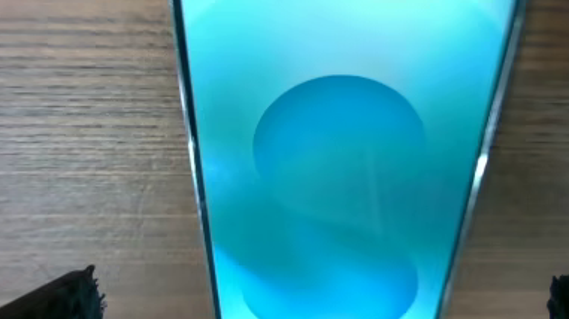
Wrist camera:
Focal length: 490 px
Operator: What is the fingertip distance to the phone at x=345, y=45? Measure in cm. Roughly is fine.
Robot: About 5 cm
